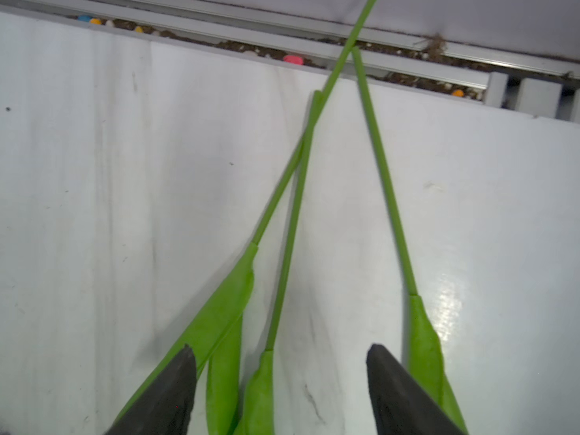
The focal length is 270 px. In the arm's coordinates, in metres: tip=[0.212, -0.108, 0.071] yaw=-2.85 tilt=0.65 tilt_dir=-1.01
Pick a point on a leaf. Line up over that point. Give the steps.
Leaf: at (224, 364)
Spot straight below the gripper: (302, 319)
Error right in the image ~ -0.043 m
Error up in the image ~ -0.022 m
Image right, in the arm's axes = (cos(yaw), sin(yaw)) = (cos(-2.85), sin(-2.85)) = (-0.958, -0.287)
Image up, in the arm's axes = (-sin(yaw), cos(yaw)) = (0.287, -0.958)
Move = error right * image right + error up * image up = -0.043 * (-0.958, -0.287) + (-0.022) * (0.287, -0.958) = (0.035, 0.033) m
New position = tip + move = (0.212, -0.108) + (0.035, 0.033) = (0.247, -0.075) m
Distance to move = sqrt(0.035**2 + 0.033**2) = 0.048 m
Lined up already (within 0.02 m)? 0.048 >= 0.02, so no
